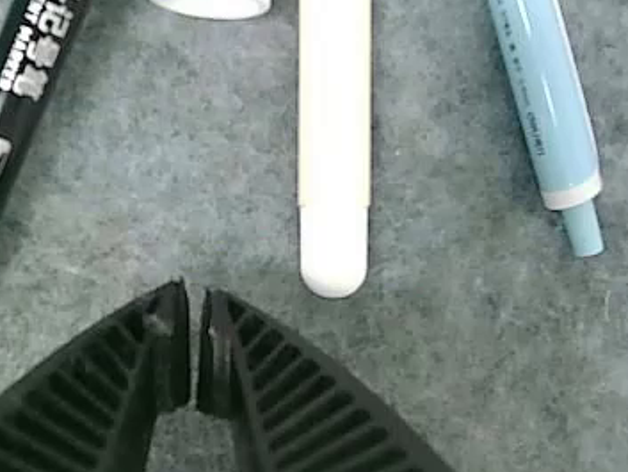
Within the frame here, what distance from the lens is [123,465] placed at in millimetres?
98

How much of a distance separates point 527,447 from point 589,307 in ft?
0.092

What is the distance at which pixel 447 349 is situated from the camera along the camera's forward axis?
14.5 centimetres

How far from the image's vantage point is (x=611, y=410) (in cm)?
15.4

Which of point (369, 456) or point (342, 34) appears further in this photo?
point (342, 34)

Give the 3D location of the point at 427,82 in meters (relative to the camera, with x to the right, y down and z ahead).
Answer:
(0.020, -0.027, 0.144)

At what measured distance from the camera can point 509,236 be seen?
0.148 m

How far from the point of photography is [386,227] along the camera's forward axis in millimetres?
142

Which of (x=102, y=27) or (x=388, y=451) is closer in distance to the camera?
(x=388, y=451)

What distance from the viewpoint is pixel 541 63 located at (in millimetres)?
141

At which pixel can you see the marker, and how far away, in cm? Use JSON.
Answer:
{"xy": [27, 97], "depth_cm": 11.1}

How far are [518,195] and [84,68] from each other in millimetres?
80

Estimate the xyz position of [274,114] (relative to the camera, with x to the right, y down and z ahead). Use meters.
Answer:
(-0.007, -0.021, 0.136)

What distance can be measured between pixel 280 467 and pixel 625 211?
0.093m

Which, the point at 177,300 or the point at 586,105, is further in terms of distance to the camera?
the point at 586,105

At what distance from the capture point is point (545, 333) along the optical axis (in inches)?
5.92

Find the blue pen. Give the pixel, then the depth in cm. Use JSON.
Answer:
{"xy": [520, 6], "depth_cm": 14.1}

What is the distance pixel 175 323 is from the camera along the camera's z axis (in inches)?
4.56

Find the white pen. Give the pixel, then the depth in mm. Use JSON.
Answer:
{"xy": [335, 25], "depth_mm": 128}

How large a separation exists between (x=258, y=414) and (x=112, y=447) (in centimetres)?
1.8
